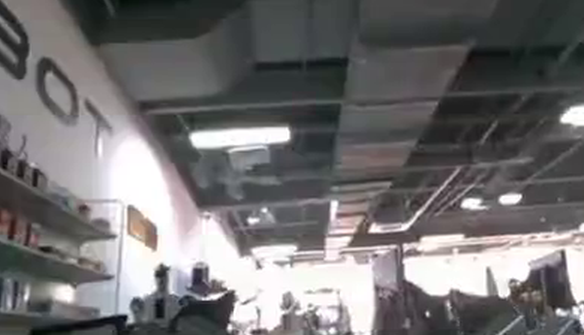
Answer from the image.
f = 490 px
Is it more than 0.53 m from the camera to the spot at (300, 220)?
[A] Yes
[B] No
A
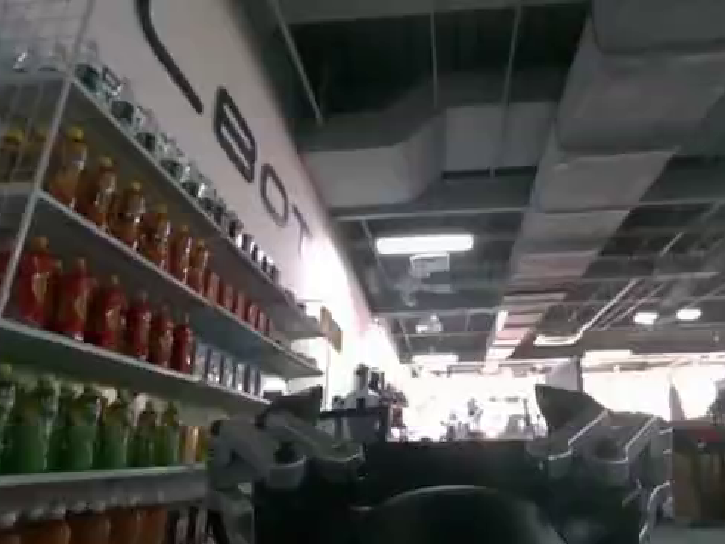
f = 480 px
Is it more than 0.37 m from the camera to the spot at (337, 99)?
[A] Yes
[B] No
A
